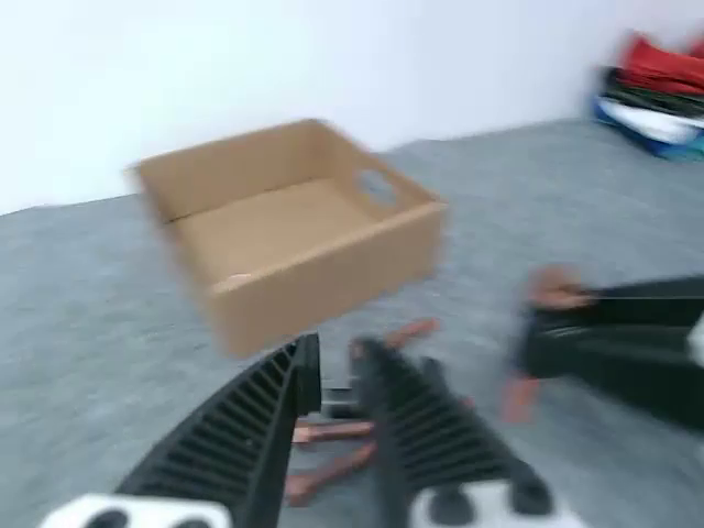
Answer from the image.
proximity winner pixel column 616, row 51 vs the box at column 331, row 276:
The box at column 331, row 276.
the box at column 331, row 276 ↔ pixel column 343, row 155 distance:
175 millimeters.
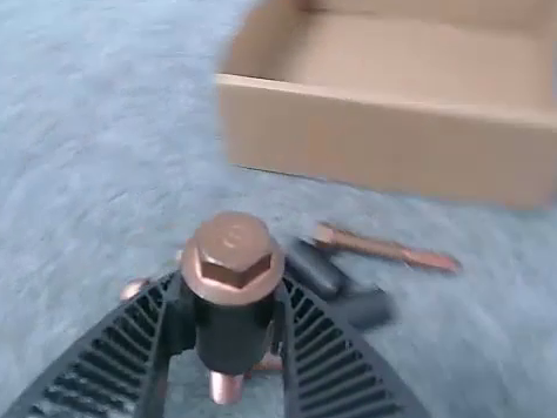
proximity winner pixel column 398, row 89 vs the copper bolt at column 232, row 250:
The copper bolt at column 232, row 250.
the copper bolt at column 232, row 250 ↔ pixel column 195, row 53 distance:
334 millimeters.
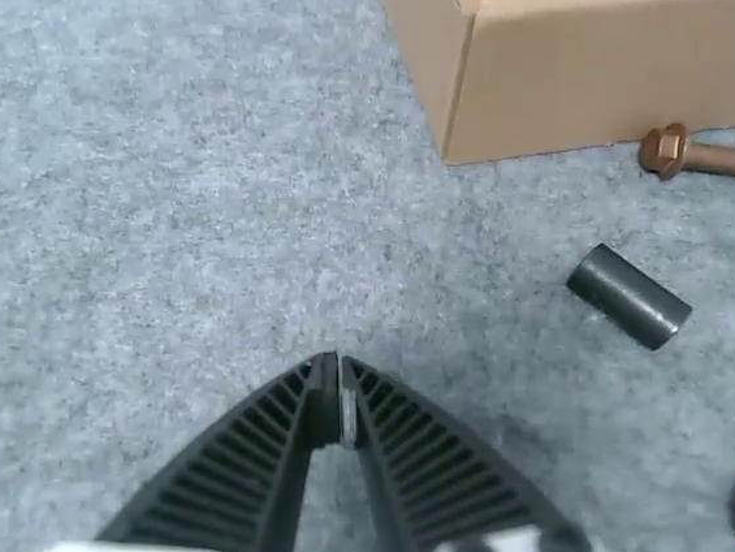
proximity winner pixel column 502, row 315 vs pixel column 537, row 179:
Pixel column 502, row 315.
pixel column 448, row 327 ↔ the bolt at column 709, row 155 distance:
121 millimeters.
